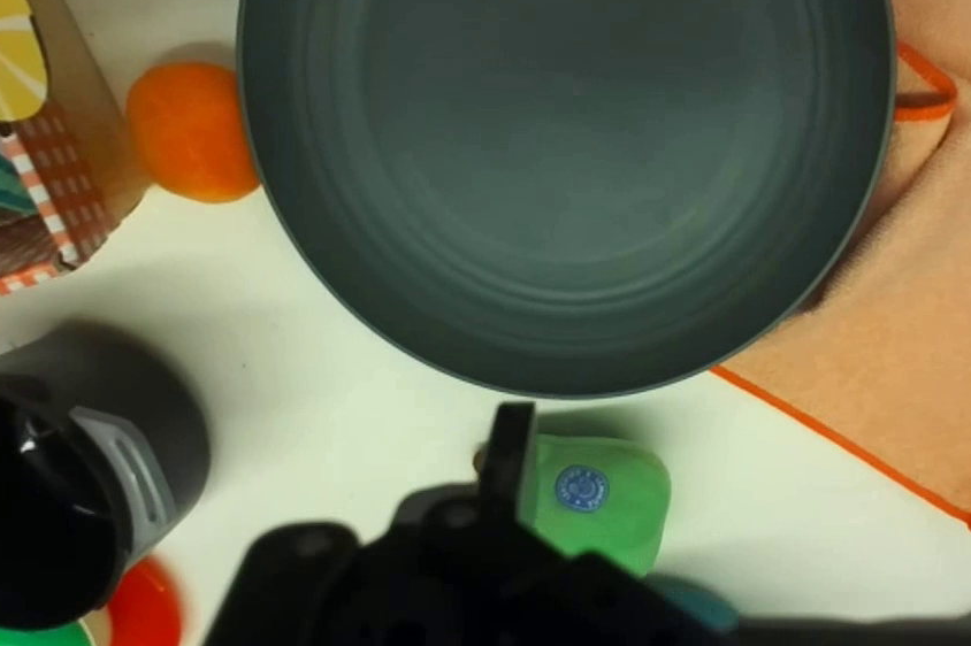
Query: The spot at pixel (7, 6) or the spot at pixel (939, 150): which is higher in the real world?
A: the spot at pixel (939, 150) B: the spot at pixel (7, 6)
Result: B: the spot at pixel (7, 6)
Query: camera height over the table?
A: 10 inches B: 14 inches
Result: B: 14 inches
